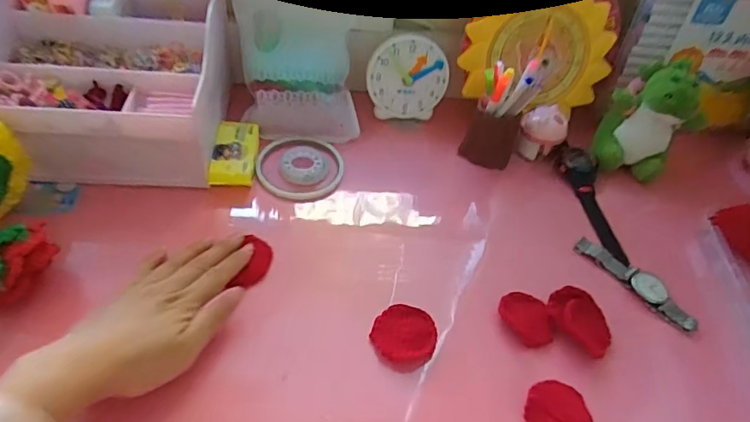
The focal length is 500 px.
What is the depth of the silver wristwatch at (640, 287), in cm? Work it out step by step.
Edges: (581, 237), (698, 327)
True size ≈ 13.3 cm
Apparent size = sqrt((698 - 581)^2 + (327 - 237)^2) = 148 px
Distance = focal length * true size / apparent size = 500 * 13.3 / 148 = 44.9 cm
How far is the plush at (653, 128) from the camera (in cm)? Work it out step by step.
Edges: (692, 67), (598, 168)
True size ≈ 14.7 cm
Apparent size = sqrt((692 - 598)^2 + (168 - 67)^2) = 138 px
Distance = focal length * true size / apparent size = 500 * 14.7 / 138 = 53.3 cm
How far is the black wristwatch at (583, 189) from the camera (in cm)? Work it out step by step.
Edges: (558, 145), (630, 265)
True size ≈ 14.6 cm
Apparent size = sqrt((630 - 558)^2 + (265 - 145)^2) = 140 px
Distance = focal length * true size / apparent size = 500 * 14.6 / 140 = 52.1 cm
